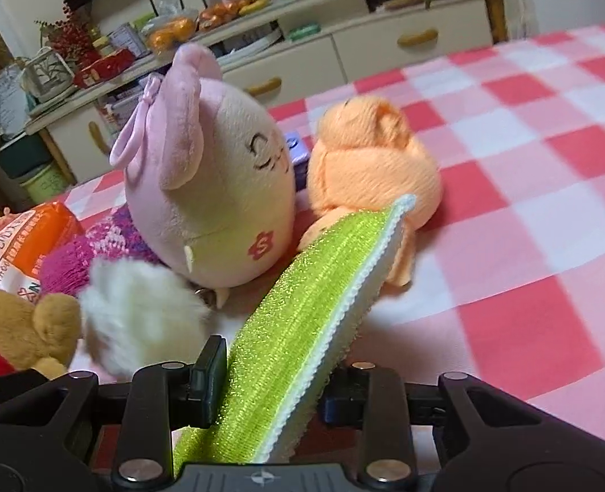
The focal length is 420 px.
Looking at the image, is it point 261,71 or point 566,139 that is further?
point 261,71

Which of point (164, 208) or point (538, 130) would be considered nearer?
point (164, 208)

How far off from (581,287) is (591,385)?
0.047 meters

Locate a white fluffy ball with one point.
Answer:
(142,316)

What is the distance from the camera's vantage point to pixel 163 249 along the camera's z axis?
0.604 feet

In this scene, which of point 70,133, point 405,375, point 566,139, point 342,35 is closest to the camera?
point 405,375

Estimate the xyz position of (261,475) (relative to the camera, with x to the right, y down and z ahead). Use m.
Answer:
(-0.005, 0.034, 0.056)

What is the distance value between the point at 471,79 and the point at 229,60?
1.023 m

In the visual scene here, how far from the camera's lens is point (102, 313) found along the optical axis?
6.63 inches

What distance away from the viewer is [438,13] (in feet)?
3.592

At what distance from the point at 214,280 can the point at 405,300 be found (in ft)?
0.294

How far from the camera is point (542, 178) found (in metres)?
0.210

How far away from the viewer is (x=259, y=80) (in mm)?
1212

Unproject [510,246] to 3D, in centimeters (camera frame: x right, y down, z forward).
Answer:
(9.9, 0.0, 18.5)

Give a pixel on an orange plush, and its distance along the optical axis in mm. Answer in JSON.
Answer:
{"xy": [370, 157], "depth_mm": 198}

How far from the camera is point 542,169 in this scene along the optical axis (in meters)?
0.215

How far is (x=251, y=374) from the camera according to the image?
3.96 inches

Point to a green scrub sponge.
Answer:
(313, 295)

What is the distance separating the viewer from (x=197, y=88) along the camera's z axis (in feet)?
0.498

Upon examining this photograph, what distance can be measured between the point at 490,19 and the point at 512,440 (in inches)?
55.04
